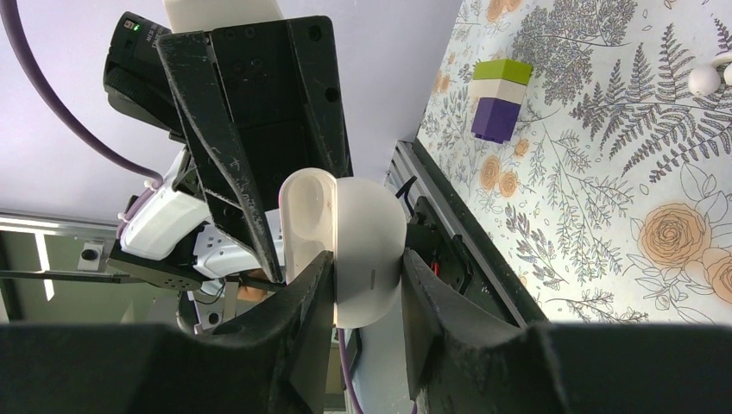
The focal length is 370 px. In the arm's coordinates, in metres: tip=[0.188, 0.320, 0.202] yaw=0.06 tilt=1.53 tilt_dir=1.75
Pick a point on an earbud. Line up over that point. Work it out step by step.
Earbud: at (705, 81)
Going straight down, the gripper lands at: (367, 257)
Gap right in the picture: about 0.055 m
Gap up in the picture: about 0.109 m
Picture right, in the arm's axes = (cos(yaw), sin(yaw)) = (cos(0.06), sin(0.06)) = (0.998, 0.060)
Picture up, in the arm's axes = (-sin(yaw), cos(yaw)) = (-0.060, 0.998)
Move = gap right * picture right + gap up * picture up = 0.055 * (0.998, 0.060) + 0.109 * (-0.060, 0.998) = (0.048, 0.112) m
Goal = tip + move = (0.188, 0.320) + (0.048, 0.112) = (0.236, 0.432) m
Distance to move = sqrt(0.048^2 + 0.112^2) = 0.122 m
Lined up to begin with (within 0.02 m)? 0.122 >= 0.02, so no
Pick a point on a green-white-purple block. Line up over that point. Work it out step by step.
Green-white-purple block: at (496, 112)
Going straight down, the gripper lands at: (367, 257)
Gap right in the picture: about -0.089 m (as if seen from straight overhead; perspective puts the point's pixel right of the landing spot)
Gap up in the picture: about 0.230 m
Picture right, in the arm's axes = (cos(yaw), sin(yaw)) = (cos(0.06), sin(0.06)) = (0.998, 0.060)
Picture up, in the arm's axes = (-sin(yaw), cos(yaw)) = (-0.060, 0.998)
Move = gap right * picture right + gap up * picture up = -0.089 * (0.998, 0.060) + 0.230 * (-0.060, 0.998) = (-0.103, 0.224) m
Goal = tip + move = (0.188, 0.320) + (-0.103, 0.224) = (0.085, 0.544) m
Distance to move = sqrt((-0.103)^2 + 0.224^2) = 0.247 m
Lined up to begin with (within 0.02 m)? 0.247 >= 0.02, so no
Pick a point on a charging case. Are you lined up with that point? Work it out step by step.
Charging case: at (342, 215)
Going straight down, the gripper lands at: (367, 257)
Gap right in the picture: about 0.028 m (as if seen from straight overhead; perspective puts the point's pixel left of the landing spot)
Gap up in the picture: about 0.000 m
Picture right, in the arm's axes = (cos(yaw), sin(yaw)) = (cos(0.06), sin(0.06)) = (0.998, 0.060)
Picture up, in the arm's axes = (-sin(yaw), cos(yaw)) = (-0.060, 0.998)
Move = gap right * picture right + gap up * picture up = 0.028 * (0.998, 0.060) + 0.000 * (-0.060, 0.998) = (0.028, 0.002) m
Goal = tip + move = (0.188, 0.320) + (0.028, 0.002) = (0.216, 0.322) m
Distance to move = sqrt(0.028^2 + 0.002^2) = 0.028 m
Lined up (within 0.02 m)? 0.028 >= 0.02, so no
